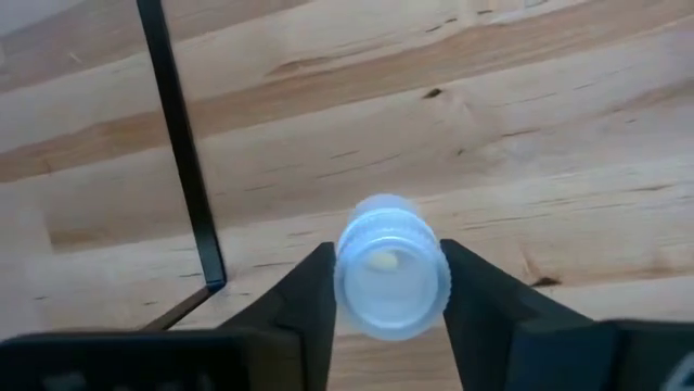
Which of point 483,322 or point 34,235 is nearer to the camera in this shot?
point 483,322

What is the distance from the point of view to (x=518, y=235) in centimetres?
14.5

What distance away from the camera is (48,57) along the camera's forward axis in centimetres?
17.8

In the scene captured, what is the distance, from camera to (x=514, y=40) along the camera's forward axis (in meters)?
0.14

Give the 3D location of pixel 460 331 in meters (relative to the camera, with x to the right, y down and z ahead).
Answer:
(0.025, 0.032, 0.082)

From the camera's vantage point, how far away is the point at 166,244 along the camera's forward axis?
7.04 inches

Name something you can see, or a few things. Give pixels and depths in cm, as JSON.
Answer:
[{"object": "small white bottle", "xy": [390, 273], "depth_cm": 8.4}]

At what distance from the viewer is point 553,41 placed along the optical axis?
5.28 inches

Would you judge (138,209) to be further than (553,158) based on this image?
Yes

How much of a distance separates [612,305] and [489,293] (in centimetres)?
10.8

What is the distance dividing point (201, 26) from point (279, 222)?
3.82 inches

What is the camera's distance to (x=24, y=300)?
20.1 cm

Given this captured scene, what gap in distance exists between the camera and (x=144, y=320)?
0.614 feet

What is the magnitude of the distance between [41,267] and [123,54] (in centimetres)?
13.0

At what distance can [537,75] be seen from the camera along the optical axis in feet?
0.45

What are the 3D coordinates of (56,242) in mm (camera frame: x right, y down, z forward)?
(-165, 26, 192)

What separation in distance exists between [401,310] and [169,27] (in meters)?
0.17
